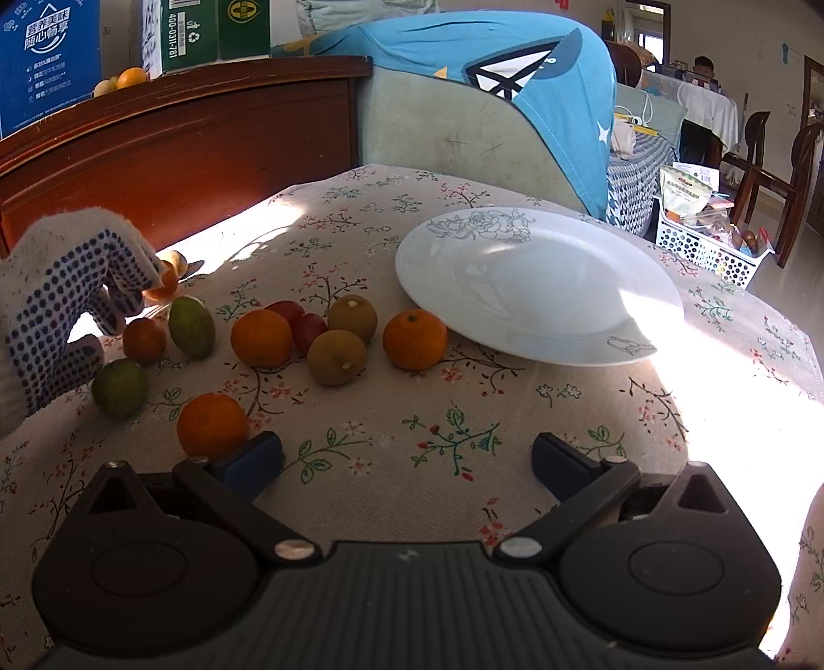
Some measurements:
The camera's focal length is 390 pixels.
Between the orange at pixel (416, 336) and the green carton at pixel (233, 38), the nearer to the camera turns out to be the orange.
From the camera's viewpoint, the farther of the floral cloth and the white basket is the white basket.
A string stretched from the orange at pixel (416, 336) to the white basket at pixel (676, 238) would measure 46 inches.
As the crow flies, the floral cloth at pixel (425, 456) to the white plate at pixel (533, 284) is 6 inches.
